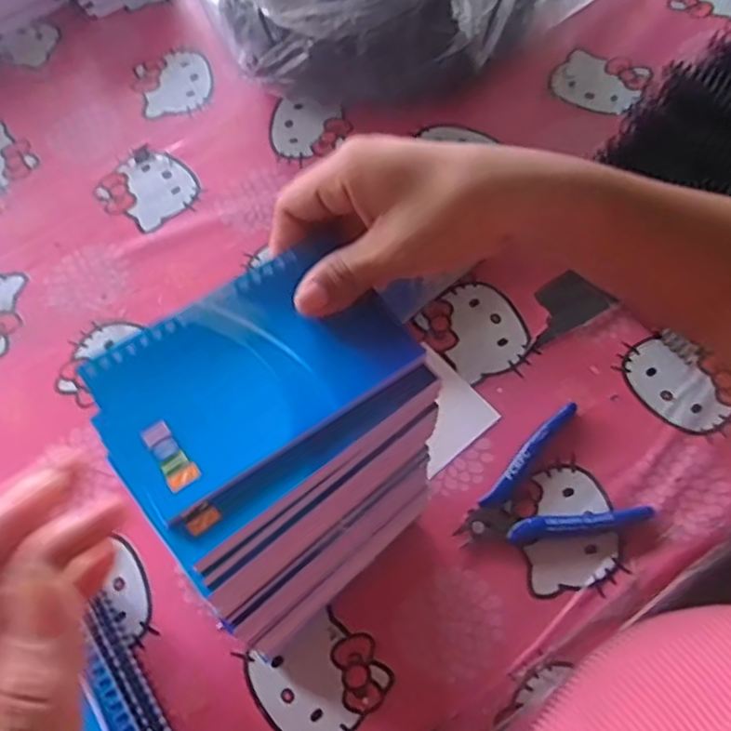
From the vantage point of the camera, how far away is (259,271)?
1.049ft

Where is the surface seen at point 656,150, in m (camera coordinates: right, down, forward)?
(0.220, -0.163, 0.526)

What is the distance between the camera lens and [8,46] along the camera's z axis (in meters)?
0.678

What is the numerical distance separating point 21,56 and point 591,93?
540mm

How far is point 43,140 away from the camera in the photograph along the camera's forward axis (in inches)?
24.59

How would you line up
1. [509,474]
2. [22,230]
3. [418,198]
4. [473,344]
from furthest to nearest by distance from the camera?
1. [22,230]
2. [473,344]
3. [509,474]
4. [418,198]

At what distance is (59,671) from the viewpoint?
6.29 inches

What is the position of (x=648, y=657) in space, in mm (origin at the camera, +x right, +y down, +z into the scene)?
(111, 115, 273)

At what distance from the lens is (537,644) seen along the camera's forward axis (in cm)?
41.9

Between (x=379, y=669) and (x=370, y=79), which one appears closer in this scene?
(x=379, y=669)

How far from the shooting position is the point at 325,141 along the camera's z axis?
1.987ft

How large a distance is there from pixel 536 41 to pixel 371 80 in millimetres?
169

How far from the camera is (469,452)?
0.479m

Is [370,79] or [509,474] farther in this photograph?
[370,79]

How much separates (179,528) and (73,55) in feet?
1.898

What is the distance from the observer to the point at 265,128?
617 millimetres

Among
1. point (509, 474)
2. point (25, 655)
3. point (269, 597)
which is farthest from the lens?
point (509, 474)

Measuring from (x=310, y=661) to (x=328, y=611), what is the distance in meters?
0.031

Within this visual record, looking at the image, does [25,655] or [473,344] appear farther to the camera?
[473,344]

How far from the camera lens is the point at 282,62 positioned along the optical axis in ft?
1.931

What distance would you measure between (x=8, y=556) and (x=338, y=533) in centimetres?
20.0

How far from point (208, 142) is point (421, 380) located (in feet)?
1.318

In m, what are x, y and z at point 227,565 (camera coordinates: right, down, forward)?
(-0.058, 0.084, 0.291)
